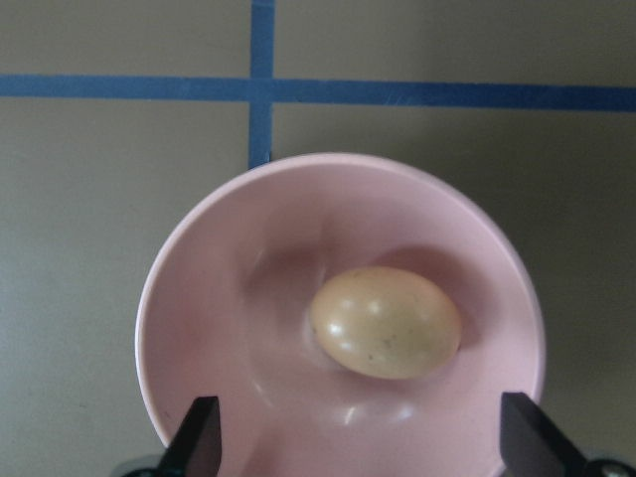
How wide does the hand have to open to take the egg? I need it in meters.
Answer:
0.057 metres
